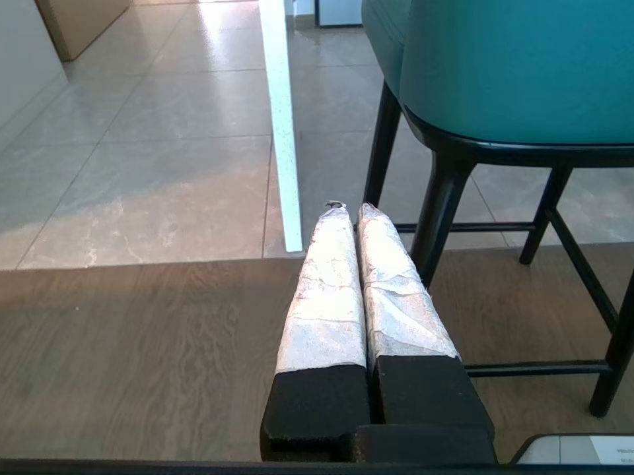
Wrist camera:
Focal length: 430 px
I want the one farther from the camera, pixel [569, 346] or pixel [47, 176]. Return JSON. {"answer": "pixel [47, 176]"}
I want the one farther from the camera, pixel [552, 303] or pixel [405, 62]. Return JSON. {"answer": "pixel [552, 303]"}
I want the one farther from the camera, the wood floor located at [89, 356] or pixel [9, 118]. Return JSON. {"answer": "pixel [9, 118]"}
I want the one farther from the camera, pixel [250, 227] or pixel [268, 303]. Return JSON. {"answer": "pixel [250, 227]"}
